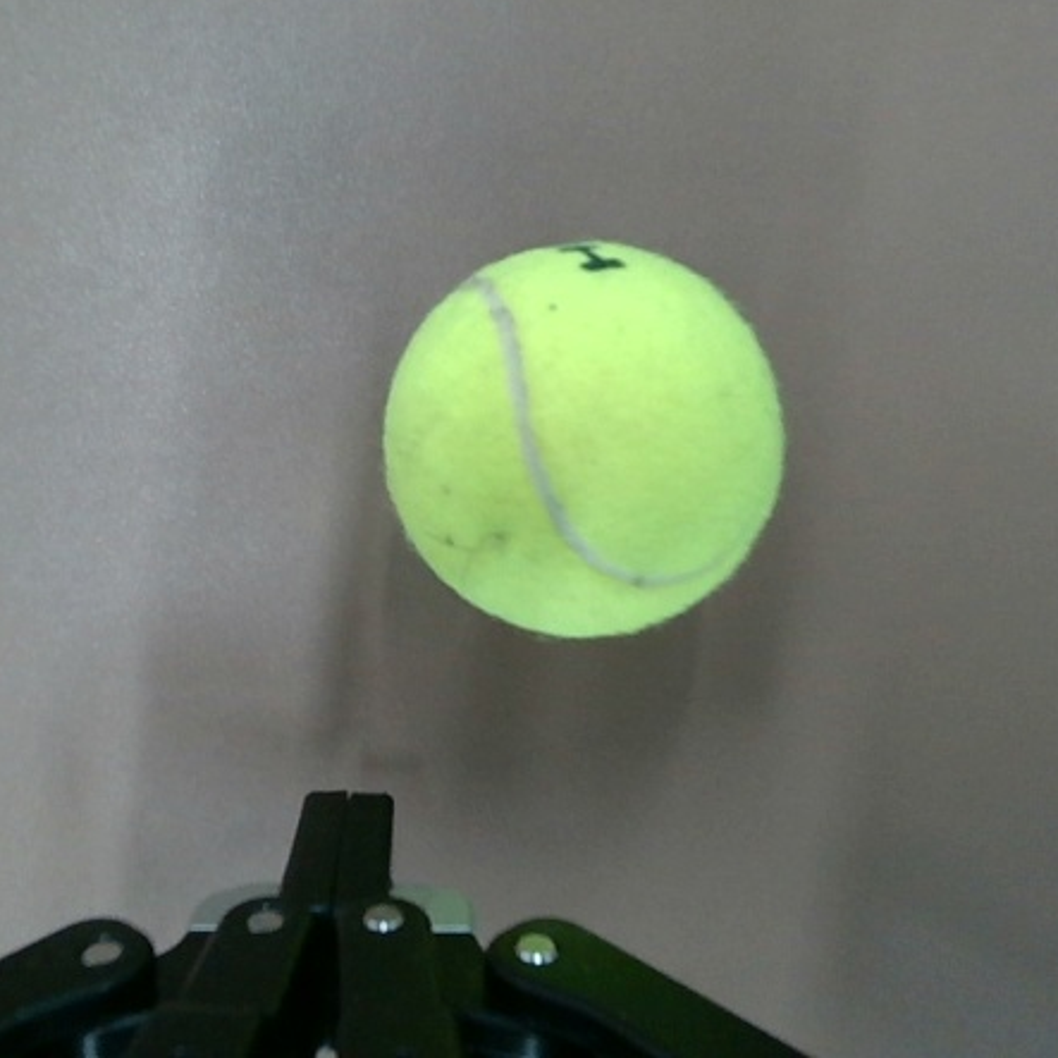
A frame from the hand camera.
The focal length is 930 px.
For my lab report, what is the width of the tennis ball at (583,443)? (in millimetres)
51 mm
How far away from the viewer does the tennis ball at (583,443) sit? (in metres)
0.110 m
